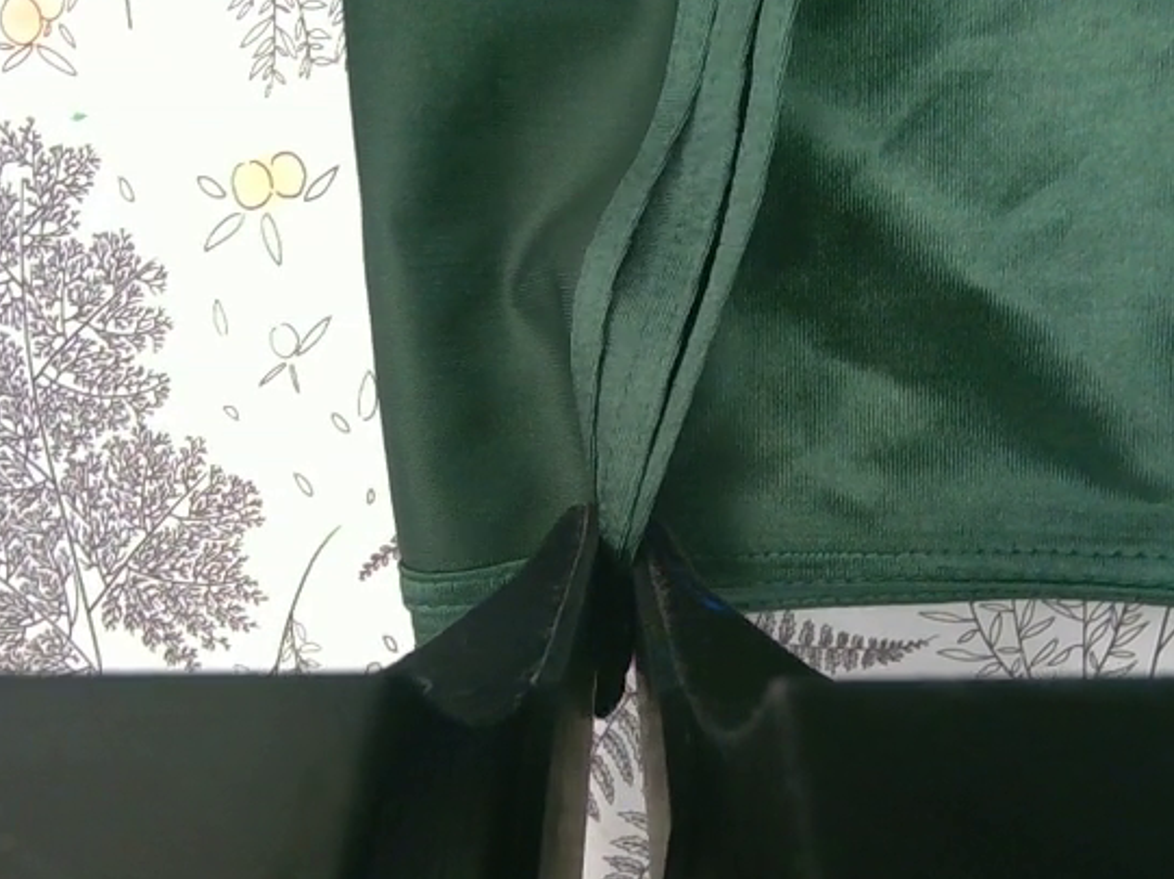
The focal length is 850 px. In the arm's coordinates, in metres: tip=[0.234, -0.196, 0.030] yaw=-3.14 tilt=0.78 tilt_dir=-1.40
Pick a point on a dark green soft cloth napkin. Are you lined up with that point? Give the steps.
Dark green soft cloth napkin: at (869, 244)
Spot straight below the gripper: (615, 529)
Error right in the image ≈ 0.042 m
Error up in the image ≈ 0.050 m
Image right, in the arm's axes = (cos(yaw), sin(yaw)) = (cos(-3.14), sin(-3.14)) = (-1.000, -0.002)
Image up, in the arm's axes = (-sin(yaw), cos(yaw)) = (0.002, -1.000)
Move = error right × image right + error up × image up = 0.042 × (-1.000, -0.002) + 0.050 × (0.002, -1.000) = (-0.042, -0.050) m
Target = tip + move = (0.234, -0.196) + (-0.042, -0.050) = (0.192, -0.246) m
Distance to move = √((-0.042)² + (-0.050)²) = 0.065 m
Lined up (within 0.02 m)? 0.065 ≥ 0.02, so no
